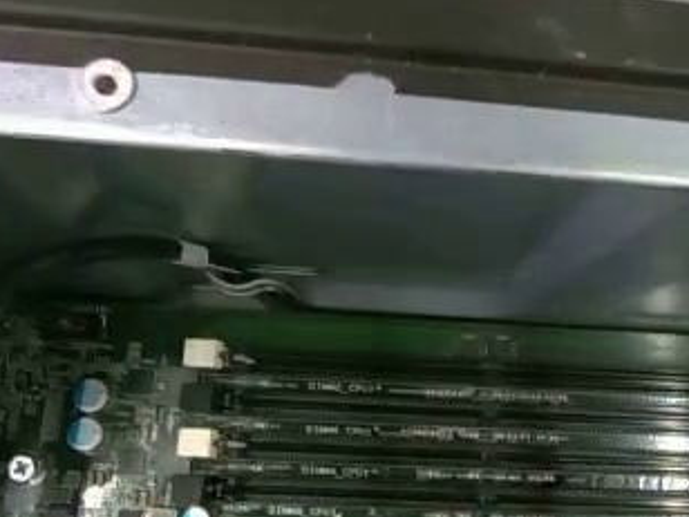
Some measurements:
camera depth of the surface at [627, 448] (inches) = 8.6
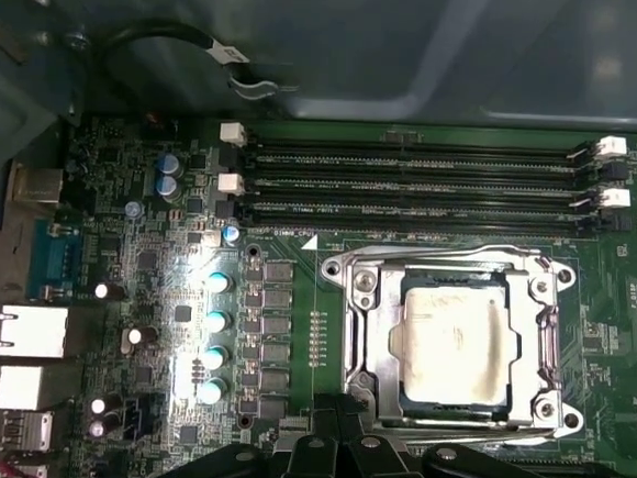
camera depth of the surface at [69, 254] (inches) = 6.6
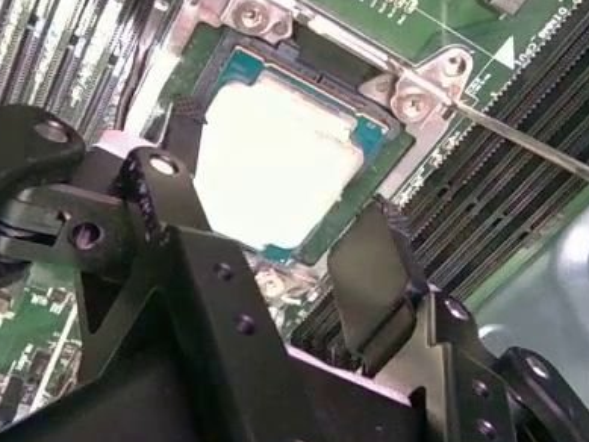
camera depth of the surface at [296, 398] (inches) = 2.8
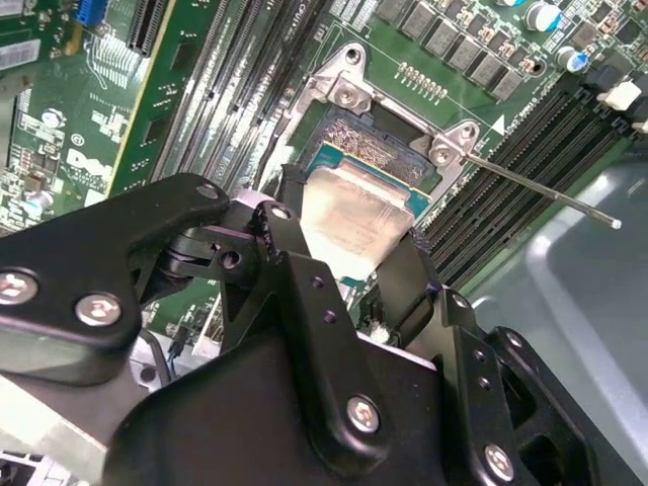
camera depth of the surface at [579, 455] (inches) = 3.3
